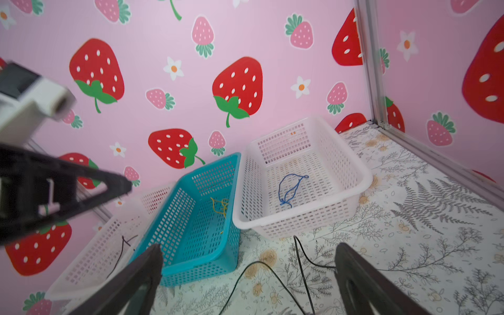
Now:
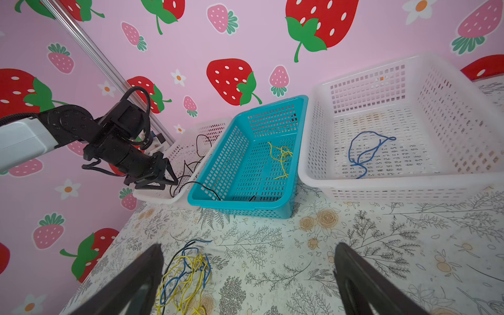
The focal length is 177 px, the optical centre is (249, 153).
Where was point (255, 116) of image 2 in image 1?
[199, 176]
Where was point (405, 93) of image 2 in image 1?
[310, 142]
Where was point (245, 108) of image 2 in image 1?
[189, 170]
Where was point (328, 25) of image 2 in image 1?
[246, 100]
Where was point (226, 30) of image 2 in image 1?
[164, 107]
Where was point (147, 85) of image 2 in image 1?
[81, 160]
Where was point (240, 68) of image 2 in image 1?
[181, 135]
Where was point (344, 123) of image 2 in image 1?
[274, 171]
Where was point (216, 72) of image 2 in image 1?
[158, 141]
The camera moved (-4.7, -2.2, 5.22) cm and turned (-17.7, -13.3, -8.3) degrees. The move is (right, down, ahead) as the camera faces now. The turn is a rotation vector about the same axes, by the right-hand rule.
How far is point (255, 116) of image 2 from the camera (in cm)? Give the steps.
Same point in image 1: (199, 176)
Lens distortion: small
Without the rotation = (199, 176) rotated by (17.7, 13.3, 8.3) degrees = (242, 117)
Shift in x = 242 − 255 = -13 px
Pixels from centre = 242 − 249 = -7 px
Depth = (focal length × move right − pixels from centre × move ahead) ÷ shift = (177 × (-4.7) − (-7) × 5.22) ÷ (-13) = (-831.9 − (-36.54)) ÷ (-13) = -795.36 ÷ (-13) = 61.2 cm
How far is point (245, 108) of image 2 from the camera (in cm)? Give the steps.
Same point in image 1: (189, 170)
Lens distortion: small
Without the rotation = (189, 170) rotated by (17.7, 13.3, 8.3) degrees = (234, 109)
Shift in x = 234 − 245 = -11 px
Pixels from centre = 234 − 249 = -15 px
Depth = (focal length × move right − pixels from centre × move ahead) ÷ shift = (177 × (-4.7) − (-15) × 5.22) ÷ (-11) = (-831.9 − (-78.3)) ÷ (-11) = -753.6 ÷ (-11) = 68.5 cm
